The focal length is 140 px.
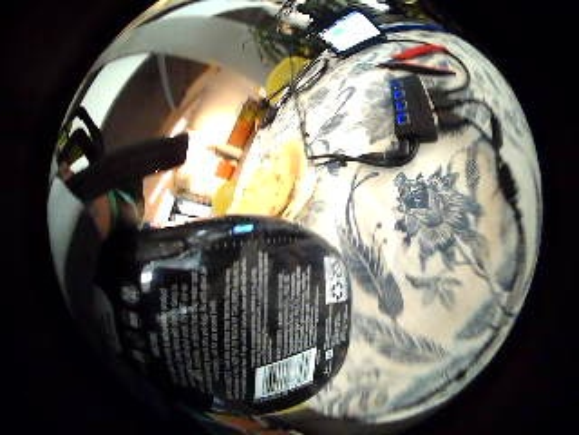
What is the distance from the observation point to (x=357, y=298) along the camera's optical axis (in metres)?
0.103

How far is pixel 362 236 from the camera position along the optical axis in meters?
0.116

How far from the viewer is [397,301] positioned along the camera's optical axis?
7.6 cm

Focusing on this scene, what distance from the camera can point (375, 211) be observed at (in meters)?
0.111

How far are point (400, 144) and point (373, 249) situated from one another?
95 mm

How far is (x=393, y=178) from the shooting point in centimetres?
10.2

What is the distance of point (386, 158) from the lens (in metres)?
0.100

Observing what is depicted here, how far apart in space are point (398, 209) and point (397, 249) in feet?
0.106

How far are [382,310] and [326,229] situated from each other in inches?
3.94

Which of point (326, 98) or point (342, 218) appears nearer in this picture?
point (342, 218)

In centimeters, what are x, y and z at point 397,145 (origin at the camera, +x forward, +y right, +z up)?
(9.8, 9.4, 5.8)

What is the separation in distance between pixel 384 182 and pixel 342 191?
0.046 metres

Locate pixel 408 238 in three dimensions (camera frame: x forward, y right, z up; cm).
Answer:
(8.4, 8.8, -2.2)

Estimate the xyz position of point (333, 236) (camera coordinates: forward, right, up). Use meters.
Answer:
(0.143, 0.043, -0.029)

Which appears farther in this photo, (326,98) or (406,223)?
(326,98)

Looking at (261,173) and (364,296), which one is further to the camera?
(261,173)

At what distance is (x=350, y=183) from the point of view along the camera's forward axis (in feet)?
0.456

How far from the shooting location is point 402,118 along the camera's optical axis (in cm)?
8.6

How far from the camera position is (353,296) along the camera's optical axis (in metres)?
0.107

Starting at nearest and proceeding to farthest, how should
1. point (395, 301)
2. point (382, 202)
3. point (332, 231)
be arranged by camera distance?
1. point (395, 301)
2. point (382, 202)
3. point (332, 231)

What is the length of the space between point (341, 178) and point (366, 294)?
0.122 m

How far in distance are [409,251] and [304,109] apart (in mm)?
316

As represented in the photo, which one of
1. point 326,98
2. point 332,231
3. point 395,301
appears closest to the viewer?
point 395,301
